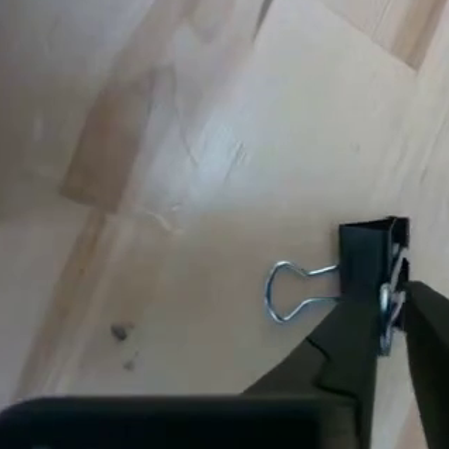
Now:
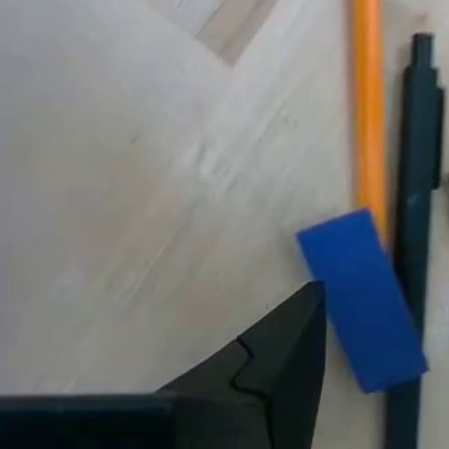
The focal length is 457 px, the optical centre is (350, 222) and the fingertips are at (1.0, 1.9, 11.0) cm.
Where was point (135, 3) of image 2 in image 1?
[349, 31]
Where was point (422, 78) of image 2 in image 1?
out of view
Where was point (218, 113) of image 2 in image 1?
[410, 114]
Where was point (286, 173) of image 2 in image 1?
out of view
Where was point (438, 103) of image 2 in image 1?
out of view
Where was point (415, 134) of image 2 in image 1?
out of view
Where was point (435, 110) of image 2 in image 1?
out of view
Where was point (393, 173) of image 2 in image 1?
out of view
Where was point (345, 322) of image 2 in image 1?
out of view
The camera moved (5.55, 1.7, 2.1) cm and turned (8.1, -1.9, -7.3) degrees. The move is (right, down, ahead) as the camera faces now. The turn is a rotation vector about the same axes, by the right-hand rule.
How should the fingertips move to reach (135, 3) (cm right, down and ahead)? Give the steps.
In image 1: (349, 31)
Lens distortion: small
Corrected for the turn = (349, 31) rotated by (-8.1, 1.9, 7.3) degrees = (383, 105)
Shift in x = 383 − 135 = 248 px
Pixels from centre = 383 − 350 = 33 px
Depth = (focal length × move right − pixels from centre × move ahead) ÷ shift = (457 × 5.55 − 33 × 2.1) ÷ 248 = (2536.35 − 69.3) ÷ 248 = 2467.05 ÷ 248 = 9.9 cm
Right of the camera = (x − centre x) × depth ÷ focal length = (135 − 350) × 9.9 ÷ 457 = -4.7 cm
Down from the camera = (y − centre y) × depth ÷ focal length = (3 − 222) × 9.9 ÷ 457 = -4.7 cm
From the fingertips = (right, down, depth) − fingertips = (-4.7, -4.7, 9.9) − (1.0, 1.9, 11.0) = (-5.7, -6.6, -1.1) cm
Would the fingertips close on that exact spot? no
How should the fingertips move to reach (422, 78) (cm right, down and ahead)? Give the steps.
In image 1: out of view, so can't triangulate
Estimated depth ≈ 12.7 cm
Right of the camera = (x − centre x) × depth ÷ focal length = (422 − 350) × 12.7 ÷ 457 = 2.0 cm
Down from the camera = (y − centre y) × depth ÷ focal length = (78 − 222) × 12.7 ÷ 457 = -4.0 cm
From the fingertips = (right, down, depth) − fingertips = (2.0, -4.0, 12.7) − (1.0, 1.9, 11.0) = (1.0, -5.9, 1.7) cm
Would the fingertips close on that exact spot? no
